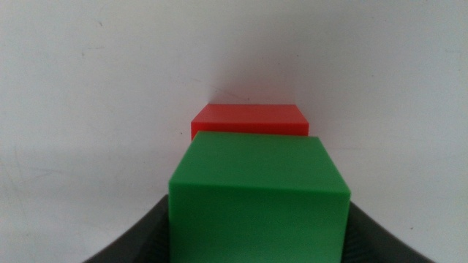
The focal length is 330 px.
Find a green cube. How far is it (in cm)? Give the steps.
Position in the image: (259, 197)
Edges: (168, 196), (349, 196)
Span in pixels = 349 - 168 = 181 px
Physical span ≈ 5.4 cm
Distance = focal length × physical span / span in pixels = 330 × 5.4 / 181 = 9.8 cm
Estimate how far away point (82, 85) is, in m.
0.183
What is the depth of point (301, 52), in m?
0.174
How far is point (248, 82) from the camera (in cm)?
17.9
